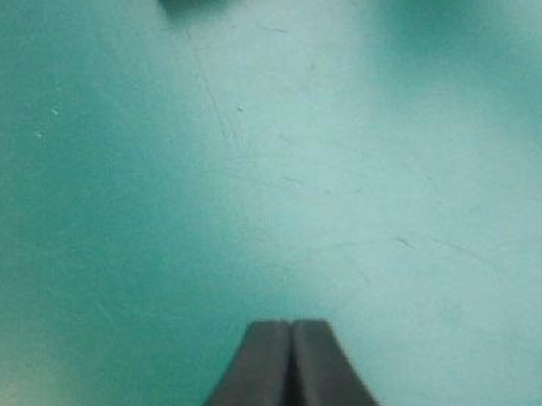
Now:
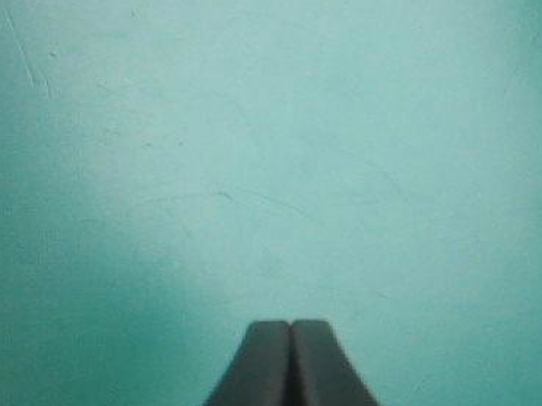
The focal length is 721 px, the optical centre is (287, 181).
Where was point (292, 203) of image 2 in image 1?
[470, 250]
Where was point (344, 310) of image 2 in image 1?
[527, 361]
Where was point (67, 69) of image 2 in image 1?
[253, 122]
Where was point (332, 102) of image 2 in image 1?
[509, 148]
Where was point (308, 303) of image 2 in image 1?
[490, 352]
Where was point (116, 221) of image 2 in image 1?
[297, 266]
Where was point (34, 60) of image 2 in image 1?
[223, 115]
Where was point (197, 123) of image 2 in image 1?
[374, 171]
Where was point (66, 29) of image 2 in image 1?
[251, 86]
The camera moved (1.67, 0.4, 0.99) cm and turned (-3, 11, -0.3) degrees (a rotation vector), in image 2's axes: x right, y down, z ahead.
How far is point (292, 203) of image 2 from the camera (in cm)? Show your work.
In image 1: (470, 250)
Lens distortion: small
Without the rotation = (470, 250) rotated by (3, -11, 0.3) degrees = (327, 211)
Disparity in x = 327 − 292 = 35 px
Pixels from centre = 327 − 287 = 40 px
Depth = (focal length × move right − pixels from centre × move ahead) ÷ disparity = (721 × 1.67 − 40 × 0.99) ÷ 35 = (1204.07 − 39.6) ÷ 35 = 1164.47 ÷ 35 = 33.3 cm
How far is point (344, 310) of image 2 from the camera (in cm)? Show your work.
In image 1: (527, 361)
Lens distortion: small
Without the rotation = (527, 361) rotated by (3, -11, 0.3) degrees = (378, 315)
Disparity in x = 378 − 344 = 34 px
Pixels from centre = 378 − 287 = 91 px
Depth = (focal length × move right − pixels from centre × move ahead) ÷ disparity = (721 × 1.67 − 91 × 0.99) ÷ 34 = (1204.07 − 90.09) ÷ 34 = 1113.98 ÷ 34 = 32.8 cm
